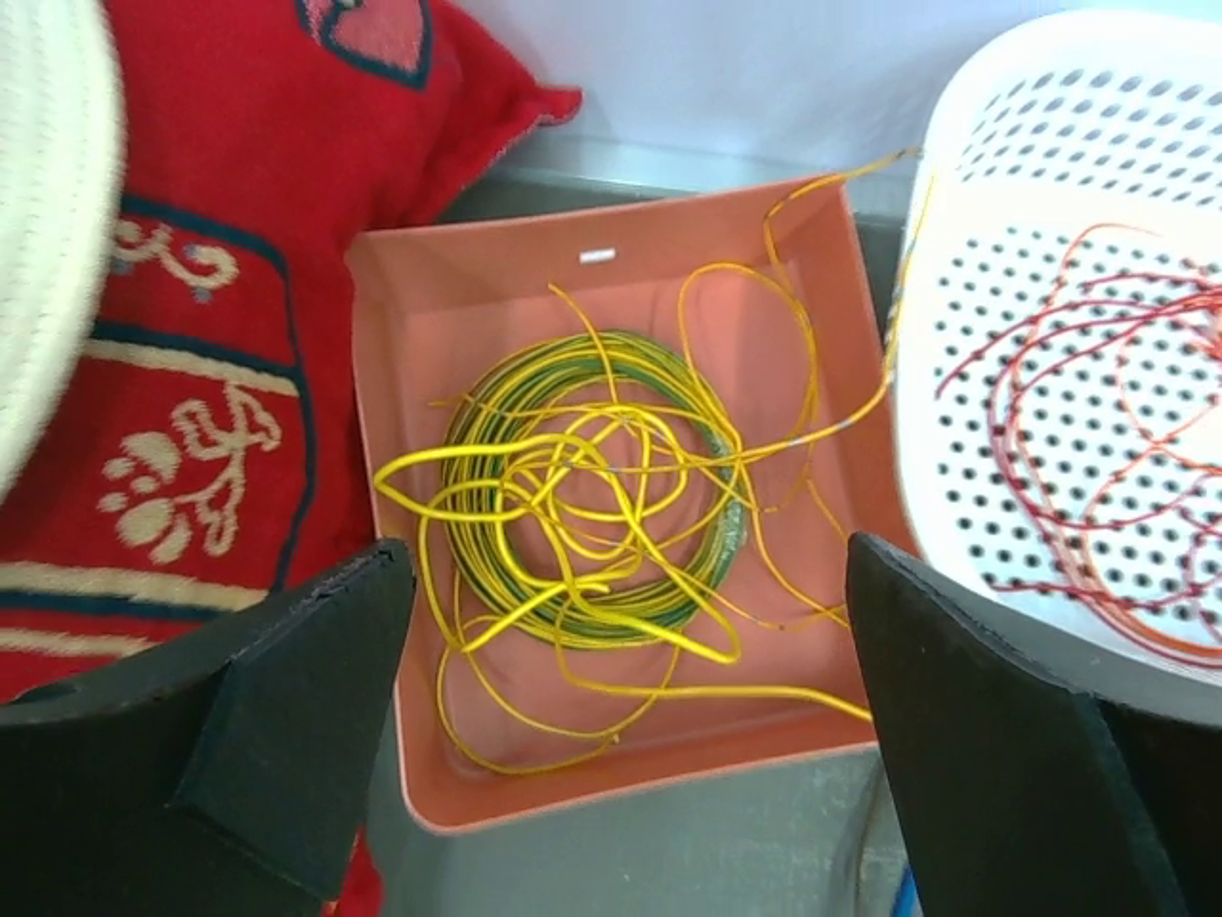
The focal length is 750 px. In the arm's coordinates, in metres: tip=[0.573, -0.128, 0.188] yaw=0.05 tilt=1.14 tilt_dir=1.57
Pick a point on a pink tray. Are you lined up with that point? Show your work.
Pink tray: at (478, 285)
Going straight down, the gripper lands at: (597, 607)
Gap right in the image ~ -0.050 m
Gap up in the image ~ 0.127 m
Image right, in the arm's axes = (cos(yaw), sin(yaw)) = (cos(0.05), sin(0.05)) = (0.999, 0.050)
Image up, in the arm's axes = (-sin(yaw), cos(yaw)) = (-0.050, 0.999)
Move = gap right * image right + gap up * image up = -0.050 * (0.999, 0.050) + 0.127 * (-0.050, 0.999) = (-0.056, 0.124) m
Goal = tip + move = (0.573, -0.128) + (-0.056, 0.124) = (0.517, -0.004) m
Distance to move = sqrt((-0.056)**2 + 0.124**2) = 0.136 m
Lined up (within 0.02 m)? 0.136 >= 0.02, so no
